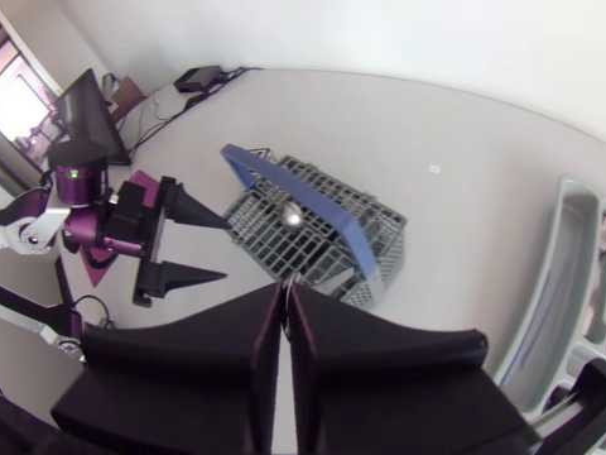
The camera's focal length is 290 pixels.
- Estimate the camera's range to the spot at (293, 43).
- ~74.8 cm.
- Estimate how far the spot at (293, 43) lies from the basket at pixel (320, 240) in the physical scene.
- ~71.1 cm.
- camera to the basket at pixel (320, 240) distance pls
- ~33.0 cm.
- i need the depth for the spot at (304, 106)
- ~69.3 cm.
